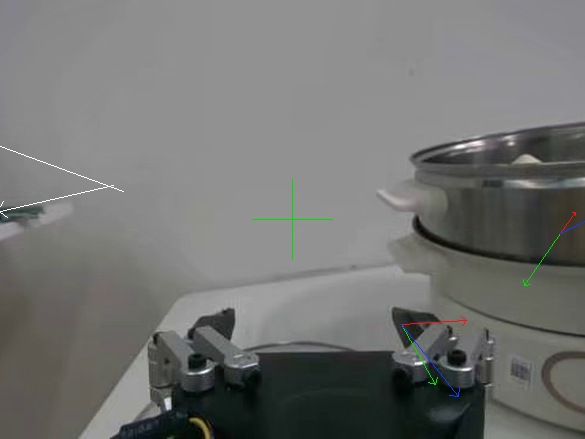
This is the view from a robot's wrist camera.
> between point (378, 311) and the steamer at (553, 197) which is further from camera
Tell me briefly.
Point (378, 311) sits farther back.
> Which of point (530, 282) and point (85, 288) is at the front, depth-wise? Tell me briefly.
I'd say point (530, 282).
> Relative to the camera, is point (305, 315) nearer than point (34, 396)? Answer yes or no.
yes
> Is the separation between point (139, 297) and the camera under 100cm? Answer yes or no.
yes
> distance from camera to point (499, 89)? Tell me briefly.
The depth is 64.3cm.
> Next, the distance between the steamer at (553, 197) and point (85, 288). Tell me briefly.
They're about 76.4cm apart.
